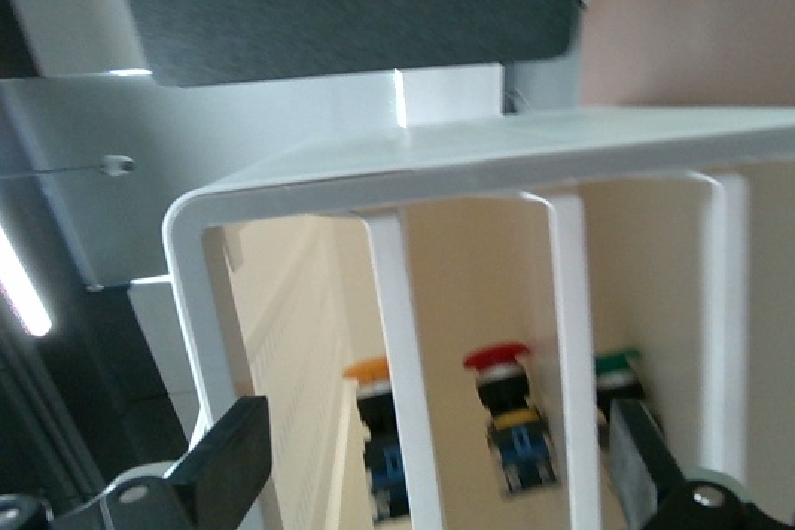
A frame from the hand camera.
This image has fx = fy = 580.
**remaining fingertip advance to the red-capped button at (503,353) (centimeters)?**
Approx. 16.1cm

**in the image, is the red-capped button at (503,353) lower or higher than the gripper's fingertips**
Higher

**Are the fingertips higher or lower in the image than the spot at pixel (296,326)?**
Lower

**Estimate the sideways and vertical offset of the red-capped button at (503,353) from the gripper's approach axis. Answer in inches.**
Right by 1.0in and down by 1.3in

